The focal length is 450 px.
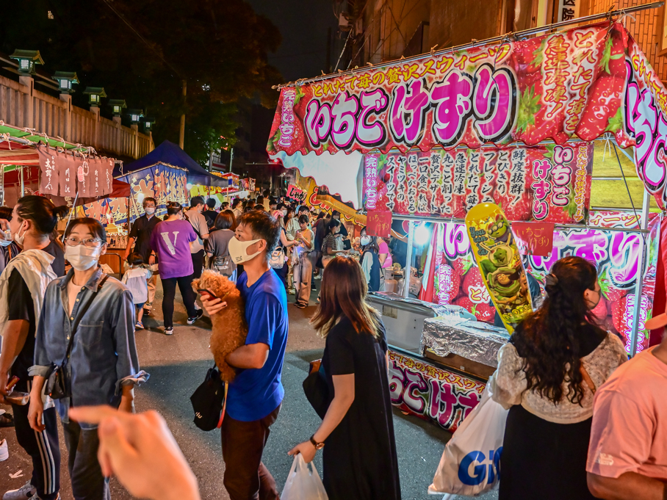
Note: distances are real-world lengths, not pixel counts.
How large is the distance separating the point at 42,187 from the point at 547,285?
25.3 feet

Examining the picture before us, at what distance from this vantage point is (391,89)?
4391 millimetres

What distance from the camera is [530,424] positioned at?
2282 mm

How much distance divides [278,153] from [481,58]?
2771 mm

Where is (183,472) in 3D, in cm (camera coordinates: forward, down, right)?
(80, 39, -26)

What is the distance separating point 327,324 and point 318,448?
663mm

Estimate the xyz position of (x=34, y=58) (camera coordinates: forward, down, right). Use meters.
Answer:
(9.14, -3.80, -5.91)

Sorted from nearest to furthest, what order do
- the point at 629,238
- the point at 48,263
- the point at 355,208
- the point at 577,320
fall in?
1. the point at 577,320
2. the point at 48,263
3. the point at 629,238
4. the point at 355,208

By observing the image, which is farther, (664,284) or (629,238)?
(629,238)

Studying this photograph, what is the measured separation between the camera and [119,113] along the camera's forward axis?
1475 cm

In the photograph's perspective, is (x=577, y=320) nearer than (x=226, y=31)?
Yes

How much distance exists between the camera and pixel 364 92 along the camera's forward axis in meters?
4.61

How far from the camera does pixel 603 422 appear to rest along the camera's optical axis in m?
1.61

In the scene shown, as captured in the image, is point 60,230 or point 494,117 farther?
point 60,230

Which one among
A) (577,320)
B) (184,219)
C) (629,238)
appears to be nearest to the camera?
(577,320)

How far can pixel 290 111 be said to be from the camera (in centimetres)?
541

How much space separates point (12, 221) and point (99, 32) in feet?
45.9

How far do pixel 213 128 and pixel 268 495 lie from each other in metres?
22.3

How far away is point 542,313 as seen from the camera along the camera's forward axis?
2.31 metres

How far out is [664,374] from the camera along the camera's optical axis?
1.57 metres

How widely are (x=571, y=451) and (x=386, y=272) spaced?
14.9 feet

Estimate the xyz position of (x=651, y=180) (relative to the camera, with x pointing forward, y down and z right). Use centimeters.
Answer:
(320, -50, 227)

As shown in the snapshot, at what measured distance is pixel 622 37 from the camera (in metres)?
2.96
